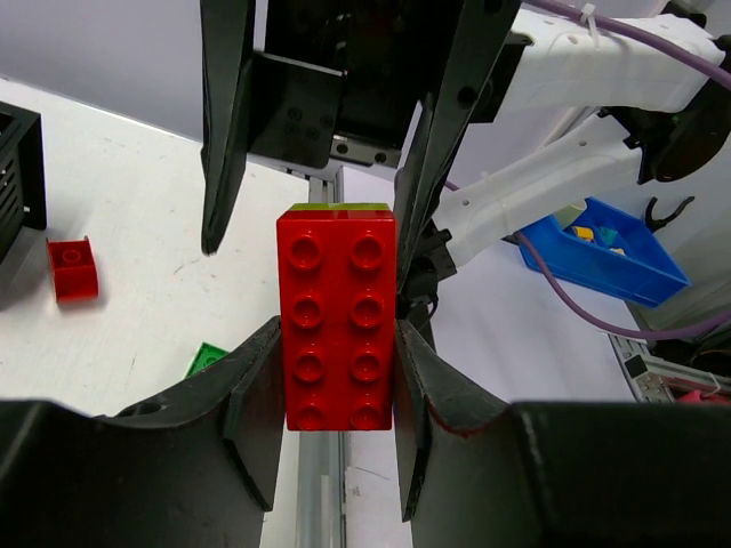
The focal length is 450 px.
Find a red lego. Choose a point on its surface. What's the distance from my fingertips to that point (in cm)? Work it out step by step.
Where the fingertips would meet: at (340, 328), depth ≈ 14.9 cm
Red lego: at (336, 250), depth ≈ 11.9 cm
Forward = object depth - fingertip depth = 11.9 - 14.9 = -3.0 cm
Right of the fingertips ≈ 0.0 cm
Down from the fingertips ≈ -2.4 cm
Distance = √(forward² + right² + down²) = √((-3.0)² + 0.0² + (-2.4)²) = 3.8 cm
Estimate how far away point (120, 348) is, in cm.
39.4
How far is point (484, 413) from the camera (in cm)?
7.2
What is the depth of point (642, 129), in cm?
39.7
